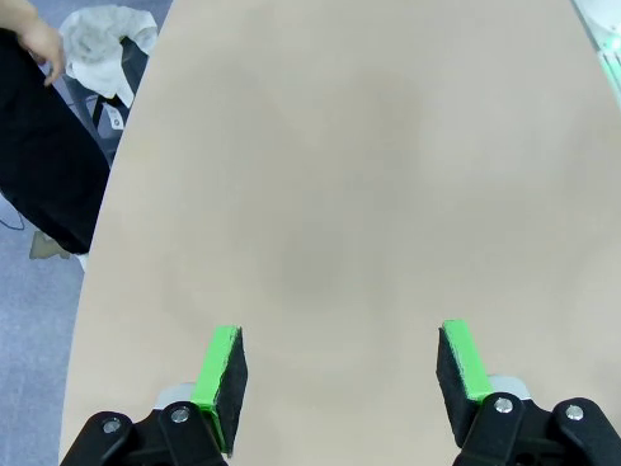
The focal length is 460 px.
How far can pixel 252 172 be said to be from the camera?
46.4 cm

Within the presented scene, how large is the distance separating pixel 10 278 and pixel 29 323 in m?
0.214

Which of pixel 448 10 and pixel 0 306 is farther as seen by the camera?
pixel 0 306

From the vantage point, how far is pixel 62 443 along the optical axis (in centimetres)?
36.2

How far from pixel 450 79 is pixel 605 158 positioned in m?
0.200

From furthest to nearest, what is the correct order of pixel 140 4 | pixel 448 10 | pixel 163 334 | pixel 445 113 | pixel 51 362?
pixel 140 4 > pixel 51 362 > pixel 448 10 > pixel 445 113 > pixel 163 334

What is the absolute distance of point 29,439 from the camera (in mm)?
1204

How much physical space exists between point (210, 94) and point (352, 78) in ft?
0.551

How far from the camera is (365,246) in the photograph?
417 millimetres

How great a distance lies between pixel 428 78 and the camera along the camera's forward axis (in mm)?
498

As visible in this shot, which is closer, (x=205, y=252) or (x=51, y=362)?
(x=205, y=252)

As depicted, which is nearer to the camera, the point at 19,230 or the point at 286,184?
the point at 286,184

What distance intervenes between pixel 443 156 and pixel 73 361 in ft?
1.382

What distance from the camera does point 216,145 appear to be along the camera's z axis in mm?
485

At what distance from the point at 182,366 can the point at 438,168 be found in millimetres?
307

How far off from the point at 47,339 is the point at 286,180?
1.306m

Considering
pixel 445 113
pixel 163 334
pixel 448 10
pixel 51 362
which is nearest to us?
pixel 163 334

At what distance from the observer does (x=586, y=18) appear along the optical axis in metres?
0.703

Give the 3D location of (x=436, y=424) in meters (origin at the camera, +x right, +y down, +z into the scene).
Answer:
(0.100, 0.156, 0.343)

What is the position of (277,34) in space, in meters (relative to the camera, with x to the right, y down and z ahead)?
(-0.045, -0.253, 0.555)

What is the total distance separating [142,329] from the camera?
0.404 m

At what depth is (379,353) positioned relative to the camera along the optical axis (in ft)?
1.226

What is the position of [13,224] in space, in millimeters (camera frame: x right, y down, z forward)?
(-1176, -27, 1563)
